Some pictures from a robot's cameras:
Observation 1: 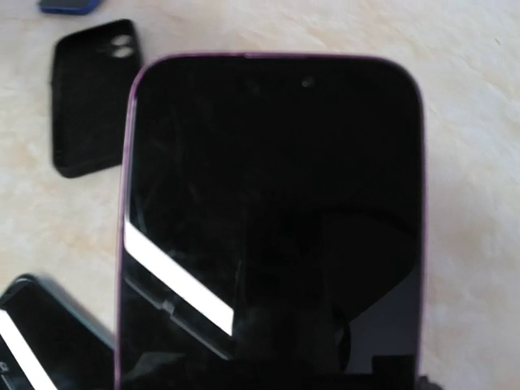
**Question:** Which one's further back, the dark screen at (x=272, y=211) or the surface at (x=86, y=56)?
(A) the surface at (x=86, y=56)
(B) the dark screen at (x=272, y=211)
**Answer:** A

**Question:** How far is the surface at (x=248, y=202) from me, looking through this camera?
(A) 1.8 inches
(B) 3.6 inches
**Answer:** B

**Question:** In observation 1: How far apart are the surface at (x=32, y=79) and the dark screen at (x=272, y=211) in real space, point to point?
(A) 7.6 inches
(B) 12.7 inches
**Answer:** B

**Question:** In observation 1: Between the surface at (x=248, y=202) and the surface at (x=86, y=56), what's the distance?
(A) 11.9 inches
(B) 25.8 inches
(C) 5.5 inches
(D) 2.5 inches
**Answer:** A

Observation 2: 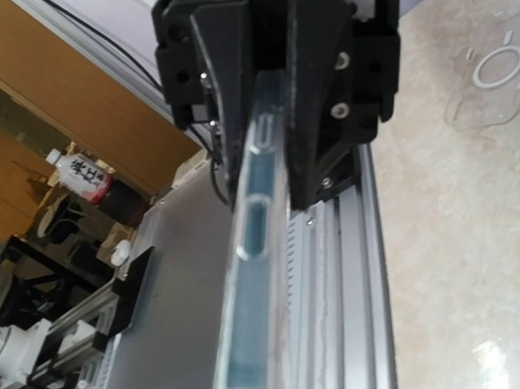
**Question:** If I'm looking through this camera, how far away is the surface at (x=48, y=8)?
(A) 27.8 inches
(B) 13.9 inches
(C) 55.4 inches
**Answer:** A

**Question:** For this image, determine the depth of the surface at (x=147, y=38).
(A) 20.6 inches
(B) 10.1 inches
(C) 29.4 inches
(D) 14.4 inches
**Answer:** C

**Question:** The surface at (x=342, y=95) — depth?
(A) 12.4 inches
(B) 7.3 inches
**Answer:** B

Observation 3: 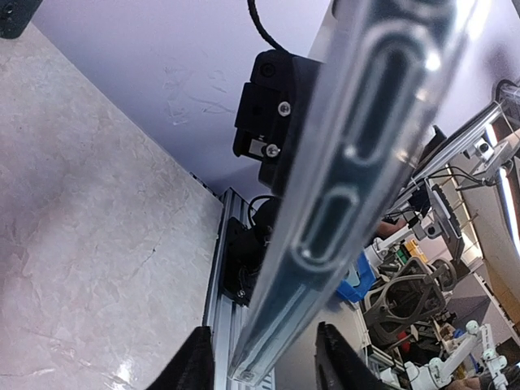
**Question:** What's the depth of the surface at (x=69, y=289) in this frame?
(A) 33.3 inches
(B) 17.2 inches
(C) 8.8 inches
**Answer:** C

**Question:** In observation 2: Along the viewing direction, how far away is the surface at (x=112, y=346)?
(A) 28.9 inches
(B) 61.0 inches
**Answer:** A

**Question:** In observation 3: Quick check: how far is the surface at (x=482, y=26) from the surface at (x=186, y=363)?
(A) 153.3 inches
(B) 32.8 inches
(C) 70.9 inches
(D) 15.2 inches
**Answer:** B

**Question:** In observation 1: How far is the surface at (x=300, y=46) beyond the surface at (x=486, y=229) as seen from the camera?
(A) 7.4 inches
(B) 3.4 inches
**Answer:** B

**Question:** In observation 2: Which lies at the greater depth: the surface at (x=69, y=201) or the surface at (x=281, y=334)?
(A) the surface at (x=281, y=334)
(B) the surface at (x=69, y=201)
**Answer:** B

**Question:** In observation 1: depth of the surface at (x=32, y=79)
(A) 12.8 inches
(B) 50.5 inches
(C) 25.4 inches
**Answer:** A

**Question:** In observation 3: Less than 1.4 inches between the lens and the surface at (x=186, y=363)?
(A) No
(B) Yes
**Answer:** A

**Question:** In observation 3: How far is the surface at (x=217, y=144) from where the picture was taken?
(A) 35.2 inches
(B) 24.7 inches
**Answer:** B

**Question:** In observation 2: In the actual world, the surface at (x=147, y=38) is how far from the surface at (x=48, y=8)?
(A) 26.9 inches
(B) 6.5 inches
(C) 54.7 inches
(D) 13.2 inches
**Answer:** B

